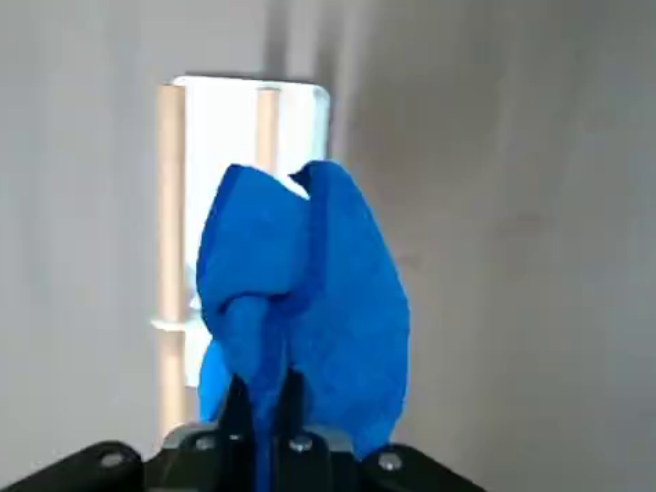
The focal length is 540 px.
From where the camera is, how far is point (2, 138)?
380 millimetres

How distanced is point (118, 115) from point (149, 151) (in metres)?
0.03

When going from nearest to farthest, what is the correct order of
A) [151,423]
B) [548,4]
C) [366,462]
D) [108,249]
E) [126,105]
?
[366,462]
[548,4]
[126,105]
[108,249]
[151,423]

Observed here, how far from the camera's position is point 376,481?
4.03 inches

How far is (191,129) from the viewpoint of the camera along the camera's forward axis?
14.65 inches

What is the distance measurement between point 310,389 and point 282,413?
1.8 cm

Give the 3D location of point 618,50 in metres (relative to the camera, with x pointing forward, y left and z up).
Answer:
(0.350, -0.187, 0.127)

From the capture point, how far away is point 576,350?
0.42m

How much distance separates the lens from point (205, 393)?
0.488 feet

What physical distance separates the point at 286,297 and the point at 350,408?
34 millimetres

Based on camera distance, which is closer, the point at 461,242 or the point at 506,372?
the point at 461,242

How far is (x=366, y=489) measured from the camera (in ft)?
0.34

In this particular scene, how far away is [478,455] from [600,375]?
0.11m

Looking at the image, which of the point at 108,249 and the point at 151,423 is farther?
the point at 151,423

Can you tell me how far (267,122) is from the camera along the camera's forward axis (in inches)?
14.09

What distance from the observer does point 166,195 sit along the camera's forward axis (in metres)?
0.39

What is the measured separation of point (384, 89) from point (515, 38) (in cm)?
9.0

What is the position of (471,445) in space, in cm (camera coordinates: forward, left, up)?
(44.6, -11.6, -16.1)

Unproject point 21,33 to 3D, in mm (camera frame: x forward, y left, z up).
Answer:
(356, 215, 149)

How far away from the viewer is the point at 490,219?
388 millimetres

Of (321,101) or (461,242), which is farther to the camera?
(461,242)

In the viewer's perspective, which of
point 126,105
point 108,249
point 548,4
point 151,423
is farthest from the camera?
point 151,423

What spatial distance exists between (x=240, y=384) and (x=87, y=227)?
31.1 centimetres
